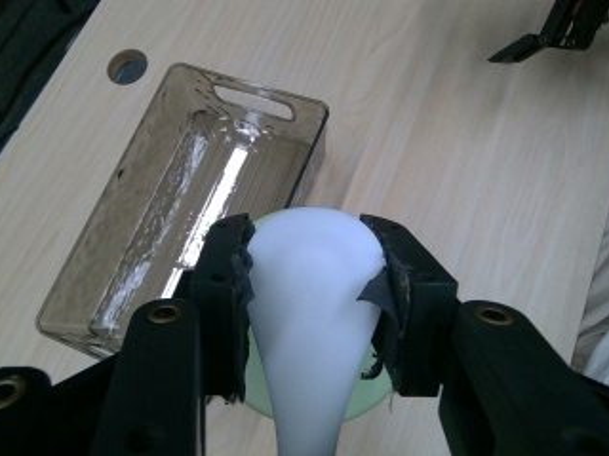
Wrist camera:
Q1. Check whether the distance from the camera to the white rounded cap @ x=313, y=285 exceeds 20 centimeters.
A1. Nope.

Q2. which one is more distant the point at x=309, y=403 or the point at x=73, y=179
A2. The point at x=73, y=179.

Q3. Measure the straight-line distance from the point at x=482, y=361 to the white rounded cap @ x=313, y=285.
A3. 3.7 centimeters.

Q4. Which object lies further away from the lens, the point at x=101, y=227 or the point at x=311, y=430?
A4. The point at x=101, y=227.

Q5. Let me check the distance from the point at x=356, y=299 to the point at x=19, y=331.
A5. 42.2 centimeters.

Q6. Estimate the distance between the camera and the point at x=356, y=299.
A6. 8.9 centimeters.

